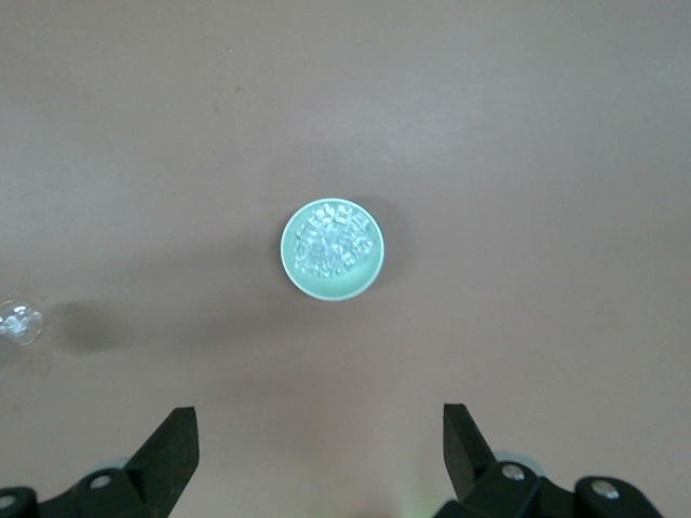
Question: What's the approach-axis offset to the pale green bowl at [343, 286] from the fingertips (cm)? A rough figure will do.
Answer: 41 centimeters

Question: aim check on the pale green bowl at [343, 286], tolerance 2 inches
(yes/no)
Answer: yes

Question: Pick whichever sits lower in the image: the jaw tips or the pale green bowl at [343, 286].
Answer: the jaw tips

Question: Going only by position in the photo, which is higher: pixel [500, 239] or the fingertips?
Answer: pixel [500, 239]

